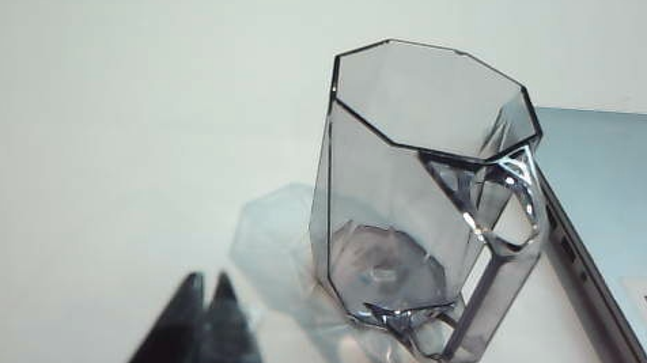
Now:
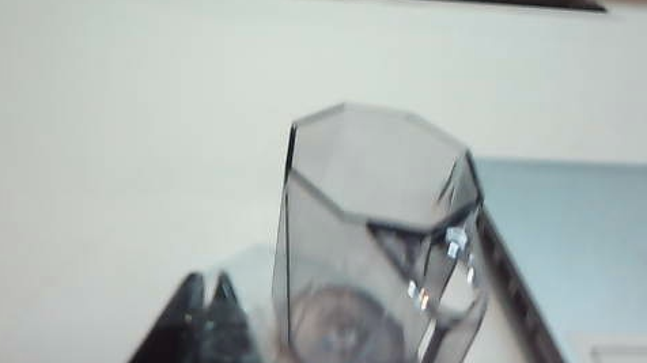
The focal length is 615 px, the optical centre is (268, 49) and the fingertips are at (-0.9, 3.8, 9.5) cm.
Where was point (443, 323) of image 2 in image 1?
[499, 252]
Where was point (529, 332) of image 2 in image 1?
[576, 277]
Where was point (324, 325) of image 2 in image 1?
[362, 263]
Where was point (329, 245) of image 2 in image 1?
[373, 180]
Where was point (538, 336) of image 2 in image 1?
[587, 281]
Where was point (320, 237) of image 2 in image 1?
[362, 172]
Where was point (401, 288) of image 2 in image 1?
[452, 219]
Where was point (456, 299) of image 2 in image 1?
[510, 233]
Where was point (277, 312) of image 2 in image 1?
[315, 248]
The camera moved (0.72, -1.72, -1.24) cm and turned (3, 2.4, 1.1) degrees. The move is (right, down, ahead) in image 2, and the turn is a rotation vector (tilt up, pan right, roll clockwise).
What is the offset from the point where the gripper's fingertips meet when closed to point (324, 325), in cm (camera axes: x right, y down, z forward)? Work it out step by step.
Match in image 1: (362, 263)
Lens distortion: small
With the camera's turn undone = (362, 263) rotated by (-3, -2.4, -1.1) degrees = (342, 297)
Shift in y = 297 − 325 = -28 px
Pixels from centre = 297 − 49 = 248 px
Depth = (focal length × move down − pixels from centre × move ahead) ÷ shift = (615 × (-1.72) − 248 × (-1.24)) ÷ (-28) = (-1057.8 − (-307.52)) ÷ (-28) = -750.28 ÷ (-28) = 26.8 cm
Right of the camera = (x − centre x) × depth ÷ focal length = (324 − 268) × 26.8 ÷ 615 = 2.4 cm
Down from the camera = (y − centre y) × depth ÷ focal length = (325 − 49) × 26.8 ÷ 615 = 12.0 cm
Offset = (right, down, depth) − fingertips = (2.4, 12.0, 26.8) − (-0.9, 3.8, 9.5) = (3.3, 8.2, 17.3) cm
Between the fingers? no
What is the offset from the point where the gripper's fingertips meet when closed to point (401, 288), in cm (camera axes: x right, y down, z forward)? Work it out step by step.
Match in image 1: (452, 219)
Lens distortion: small
With the camera's turn undone = (452, 219) rotated by (-3, -2.4, -1.1) degrees = (430, 249)
Shift in y = 249 − 288 = -39 px
Pixels from centre = 249 − 49 = 200 px
Depth = (focal length × move down − pixels from centre × move ahead) ÷ shift = (615 × (-1.72) − 200 × (-1.24)) ÷ (-39) = (-1057.8 − (-248)) ÷ (-39) = -809.8 ÷ (-39) = 20.8 cm
Right of the camera = (x − centre x) × depth ÷ focal length = (401 − 268) × 20.8 ÷ 615 = 4.5 cm
Down from the camera = (y − centre y) × depth ÷ focal length = (288 − 49) × 20.8 ÷ 615 = 8.1 cm
Offset = (right, down, depth) − fingertips = (4.5, 8.1, 20.8) − (-0.9, 3.8, 9.5) = (5.4, 4.3, 11.3) cm
Between the fingers? no
